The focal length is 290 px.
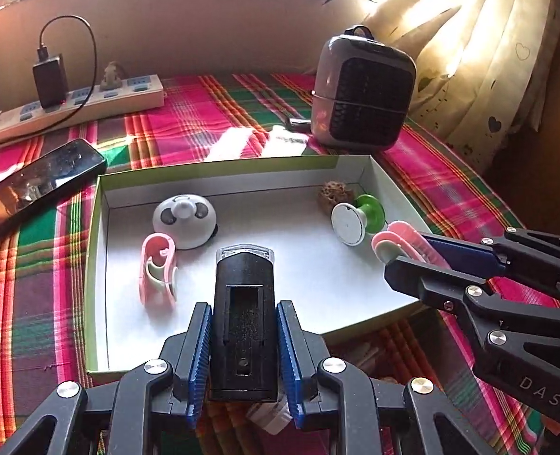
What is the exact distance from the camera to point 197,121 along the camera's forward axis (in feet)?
1.061

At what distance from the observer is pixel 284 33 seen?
0.463 meters

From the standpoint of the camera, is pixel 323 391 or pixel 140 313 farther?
pixel 140 313

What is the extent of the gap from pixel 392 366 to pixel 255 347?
0.120m

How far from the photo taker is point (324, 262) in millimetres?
215

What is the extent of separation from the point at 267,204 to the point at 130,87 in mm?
263

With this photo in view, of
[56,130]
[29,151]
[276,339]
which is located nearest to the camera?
[276,339]

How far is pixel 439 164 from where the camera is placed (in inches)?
14.98

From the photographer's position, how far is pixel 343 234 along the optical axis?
22.6 centimetres

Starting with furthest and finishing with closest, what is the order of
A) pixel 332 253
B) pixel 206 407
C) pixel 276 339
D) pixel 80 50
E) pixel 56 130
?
pixel 80 50, pixel 56 130, pixel 332 253, pixel 206 407, pixel 276 339

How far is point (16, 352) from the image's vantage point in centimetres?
11.5

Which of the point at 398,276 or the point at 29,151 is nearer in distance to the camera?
the point at 398,276

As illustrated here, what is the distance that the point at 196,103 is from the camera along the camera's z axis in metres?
0.363

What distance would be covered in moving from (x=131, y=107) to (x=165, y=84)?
0.359 ft

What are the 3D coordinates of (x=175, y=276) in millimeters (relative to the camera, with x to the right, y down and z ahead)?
(-66, 31, 176)

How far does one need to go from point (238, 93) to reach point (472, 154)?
2.543 ft

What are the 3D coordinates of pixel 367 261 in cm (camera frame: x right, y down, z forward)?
(7.0, 2.6, 22.4)

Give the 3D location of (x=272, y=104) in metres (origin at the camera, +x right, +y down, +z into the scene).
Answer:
(-0.008, -0.176, 0.395)

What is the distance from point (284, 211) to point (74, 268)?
6.65 inches

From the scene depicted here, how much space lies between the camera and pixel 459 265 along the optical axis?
137 mm

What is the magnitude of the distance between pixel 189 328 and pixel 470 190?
413 mm

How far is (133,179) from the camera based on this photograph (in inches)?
7.75

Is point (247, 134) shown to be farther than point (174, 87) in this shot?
No
